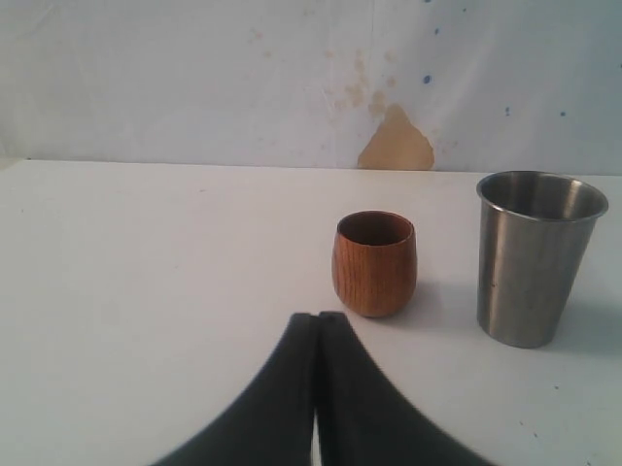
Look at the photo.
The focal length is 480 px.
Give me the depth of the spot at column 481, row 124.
652 mm.
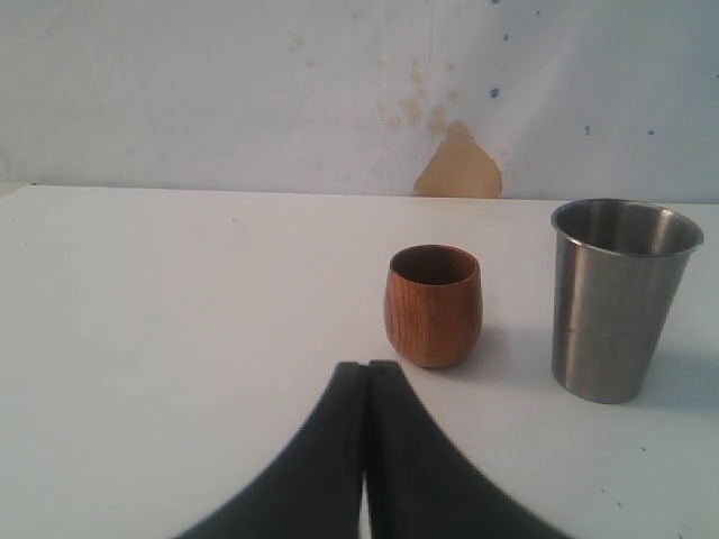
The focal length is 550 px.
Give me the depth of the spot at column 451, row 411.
383 mm.
